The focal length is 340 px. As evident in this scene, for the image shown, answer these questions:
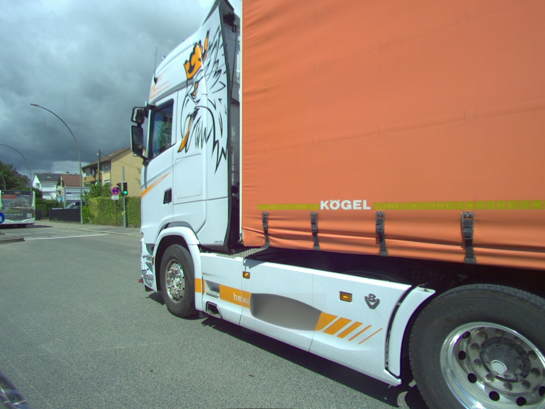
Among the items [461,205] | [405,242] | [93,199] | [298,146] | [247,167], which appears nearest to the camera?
[461,205]

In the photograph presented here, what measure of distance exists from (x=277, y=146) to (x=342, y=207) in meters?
0.83

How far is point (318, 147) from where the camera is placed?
15.7 feet

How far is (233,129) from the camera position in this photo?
3637 mm

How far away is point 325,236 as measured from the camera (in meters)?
5.54

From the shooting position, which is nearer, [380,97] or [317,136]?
[380,97]

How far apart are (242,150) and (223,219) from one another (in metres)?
0.78

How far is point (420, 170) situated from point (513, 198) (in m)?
0.53

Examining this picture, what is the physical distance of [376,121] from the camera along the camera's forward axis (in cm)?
243

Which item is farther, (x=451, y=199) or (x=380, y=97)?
(x=380, y=97)

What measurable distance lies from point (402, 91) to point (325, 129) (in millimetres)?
2841

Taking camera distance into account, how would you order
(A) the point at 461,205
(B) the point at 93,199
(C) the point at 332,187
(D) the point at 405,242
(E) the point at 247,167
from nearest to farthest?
(A) the point at 461,205
(D) the point at 405,242
(C) the point at 332,187
(E) the point at 247,167
(B) the point at 93,199

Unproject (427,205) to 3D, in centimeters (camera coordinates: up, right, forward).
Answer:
(-1, 98, 219)

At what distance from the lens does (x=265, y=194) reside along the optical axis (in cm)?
322

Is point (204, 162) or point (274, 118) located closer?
point (274, 118)

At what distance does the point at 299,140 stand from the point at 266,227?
80.4 inches

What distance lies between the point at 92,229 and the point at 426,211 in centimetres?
2685

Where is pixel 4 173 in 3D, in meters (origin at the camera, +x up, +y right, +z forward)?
(6.33, -57.54, 71.11)

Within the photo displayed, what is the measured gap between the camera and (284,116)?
298 cm

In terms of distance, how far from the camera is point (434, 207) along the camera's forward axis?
2170 millimetres

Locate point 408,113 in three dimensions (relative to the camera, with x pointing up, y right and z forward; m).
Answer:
(0.59, 0.91, 2.31)

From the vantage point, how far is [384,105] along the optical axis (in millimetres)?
2407

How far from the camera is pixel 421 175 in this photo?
2247 mm
